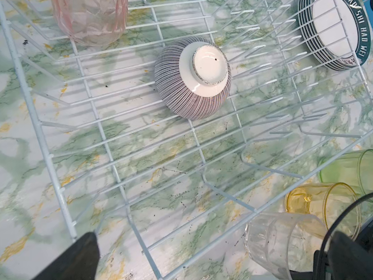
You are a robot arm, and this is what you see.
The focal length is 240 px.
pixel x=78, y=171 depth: 30.9 centimetres.
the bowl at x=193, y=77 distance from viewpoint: 28.6 centimetres.
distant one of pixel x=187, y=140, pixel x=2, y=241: Pixel x=187, y=140.
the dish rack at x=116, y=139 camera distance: 32.6 centimetres.
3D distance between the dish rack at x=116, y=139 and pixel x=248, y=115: 21.8 centimetres.
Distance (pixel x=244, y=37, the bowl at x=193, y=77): 19.1 centimetres.
